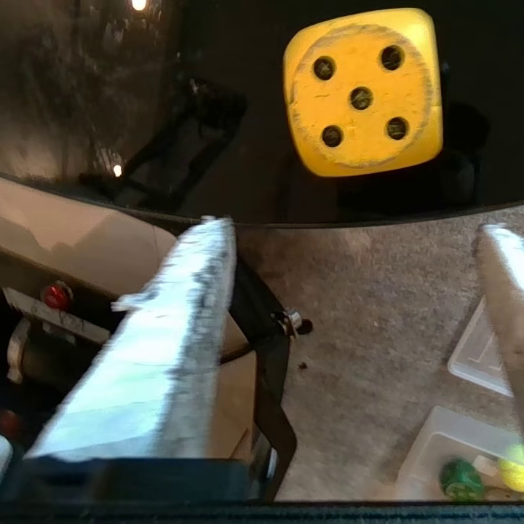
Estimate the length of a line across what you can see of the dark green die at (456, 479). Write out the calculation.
Real size ≈ 6.8 cm
Edge pixels: (439, 479), (482, 479)
Size in the image = 482 - 439 = 43 px
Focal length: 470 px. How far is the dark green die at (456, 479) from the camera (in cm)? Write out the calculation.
Depth = focal length * real size / size in the image = 470 * 6.8 / 43 = 74.3 cm
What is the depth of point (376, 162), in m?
0.170
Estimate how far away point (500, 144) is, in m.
0.164
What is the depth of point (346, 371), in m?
0.759
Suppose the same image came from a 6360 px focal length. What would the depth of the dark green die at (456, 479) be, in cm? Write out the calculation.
Depth = focal length * real size / size in the image = 6360 * 6.8 / 43 = 1005.8 cm
